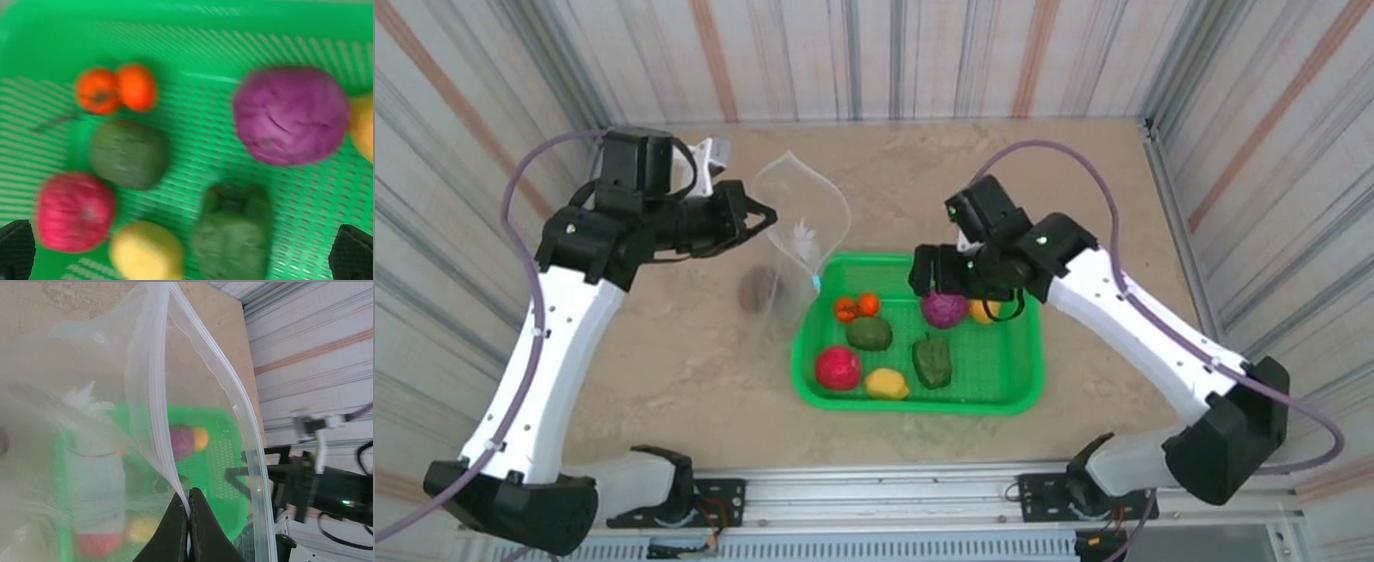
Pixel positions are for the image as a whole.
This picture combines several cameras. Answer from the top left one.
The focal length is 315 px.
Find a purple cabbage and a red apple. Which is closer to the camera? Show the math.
Purple cabbage: at (291, 113), depth ≈ 18.8 cm
Red apple: at (74, 211), depth ≈ 26.4 cm
Comparison: 18.8 < 26.4
Closer: purple cabbage
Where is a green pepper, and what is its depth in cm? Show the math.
Pixel: (231, 241)
Opposite edges: (191, 235), (270, 247)
Apparent size = sqrt((270 - 191)^2 + (247 - 235)^2) = 80 px
Actual size ≈ 5.5 cm
Depth = focal length * actual size / apparent size = 315 * 5.5 / 80 = 21.7 cm
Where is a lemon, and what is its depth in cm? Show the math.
Pixel: (146, 254)
Opposite edges: (109, 255), (184, 255)
Apparent size = 184 - 109 = 75 px
Actual size ≈ 6.5 cm
Depth = focal length * actual size / apparent size = 315 * 6.5 / 75 = 27.3 cm
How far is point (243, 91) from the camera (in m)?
0.21
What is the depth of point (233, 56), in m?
0.23
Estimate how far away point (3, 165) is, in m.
0.27
